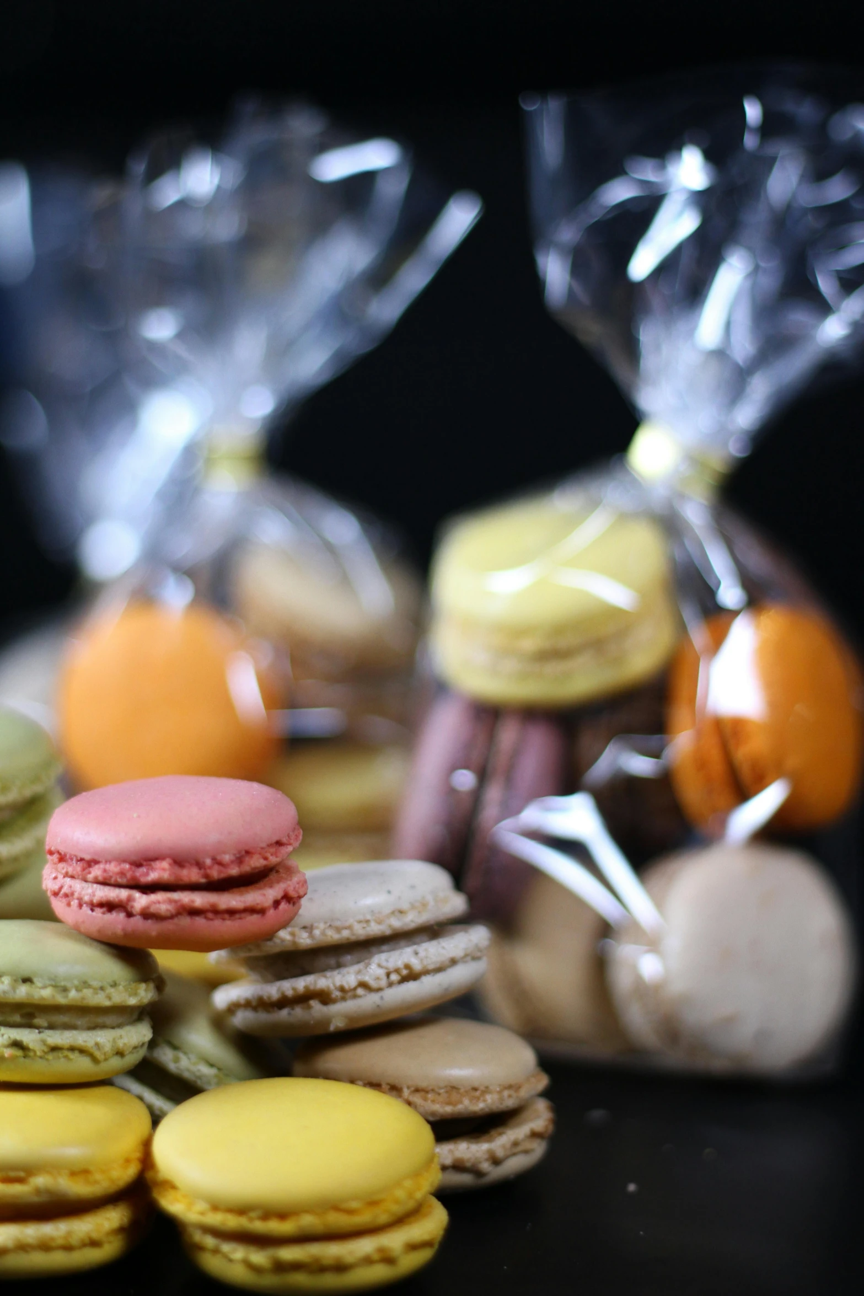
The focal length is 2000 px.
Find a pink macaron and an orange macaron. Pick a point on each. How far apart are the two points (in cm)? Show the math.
Pink macaron: at (175, 862), depth ≈ 30.4 cm
Orange macaron: at (165, 697), depth ≈ 43.3 cm
Offset across the image ≈ 2.9 cm
Depth offset = 43.3 − 30.4 = 12.9 cm
Distance = √(offset across the image² + depth offset²) = √(2.9² + 12.9²) = 13.2 cm
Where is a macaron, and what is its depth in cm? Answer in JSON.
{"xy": [360, 953], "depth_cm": 32.4}
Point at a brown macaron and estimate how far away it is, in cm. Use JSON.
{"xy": [450, 1090], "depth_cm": 32.4}
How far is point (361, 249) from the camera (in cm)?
47.5
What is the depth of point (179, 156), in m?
0.467
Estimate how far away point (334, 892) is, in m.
0.326
